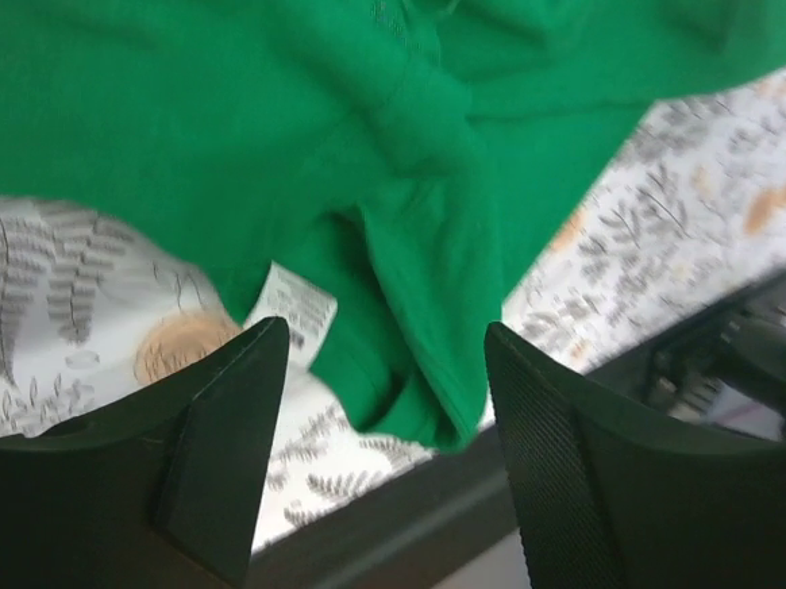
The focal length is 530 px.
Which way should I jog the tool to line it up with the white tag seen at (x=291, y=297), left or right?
left
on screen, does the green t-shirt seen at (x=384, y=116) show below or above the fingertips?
above
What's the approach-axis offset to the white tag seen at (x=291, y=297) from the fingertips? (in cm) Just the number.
3.2
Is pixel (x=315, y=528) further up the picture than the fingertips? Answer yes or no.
no
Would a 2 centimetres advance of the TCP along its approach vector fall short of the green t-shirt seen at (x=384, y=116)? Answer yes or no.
yes
